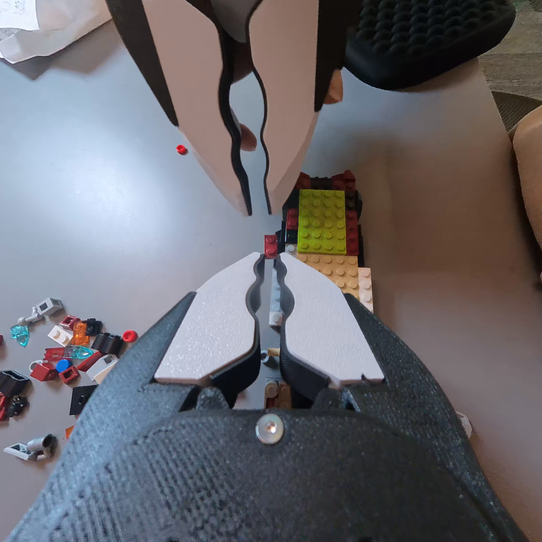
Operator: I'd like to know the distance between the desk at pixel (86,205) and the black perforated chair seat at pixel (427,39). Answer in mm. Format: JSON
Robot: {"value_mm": 343}
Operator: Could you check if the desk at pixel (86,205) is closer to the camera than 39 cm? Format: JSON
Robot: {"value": true}
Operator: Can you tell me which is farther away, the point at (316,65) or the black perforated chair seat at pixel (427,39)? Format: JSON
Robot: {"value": "black perforated chair seat at pixel (427,39)"}
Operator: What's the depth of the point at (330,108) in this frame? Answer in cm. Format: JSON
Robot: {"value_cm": 22}
